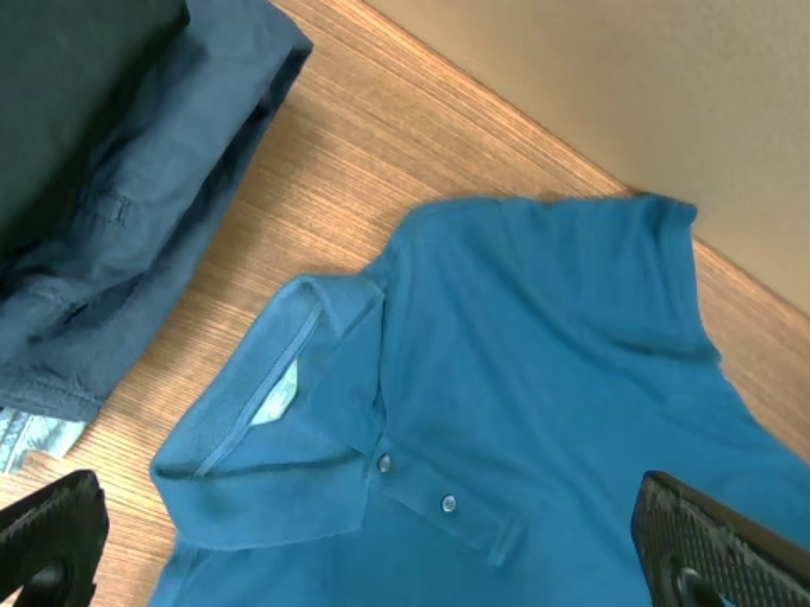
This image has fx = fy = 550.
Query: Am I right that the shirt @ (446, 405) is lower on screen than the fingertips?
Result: no
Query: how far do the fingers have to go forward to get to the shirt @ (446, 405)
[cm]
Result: 25.9 centimetres
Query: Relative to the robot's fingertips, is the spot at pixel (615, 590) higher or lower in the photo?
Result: lower
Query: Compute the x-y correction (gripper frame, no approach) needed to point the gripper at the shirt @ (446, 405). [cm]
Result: right by 5.4 centimetres and down by 17.2 centimetres
